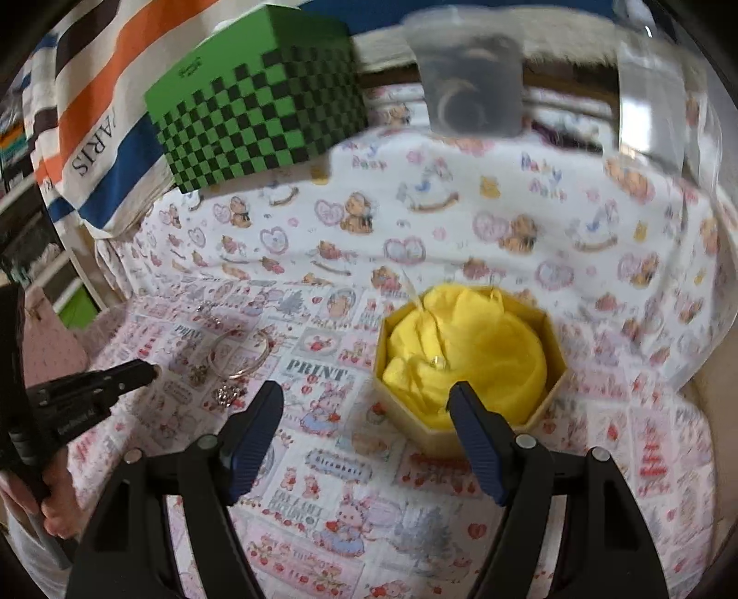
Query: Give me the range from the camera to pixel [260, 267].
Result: approximately 12 inches
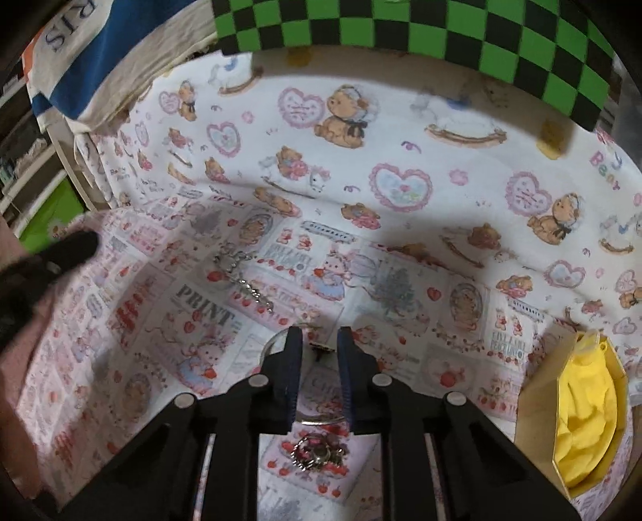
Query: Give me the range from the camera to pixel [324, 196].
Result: approximately 6 inches
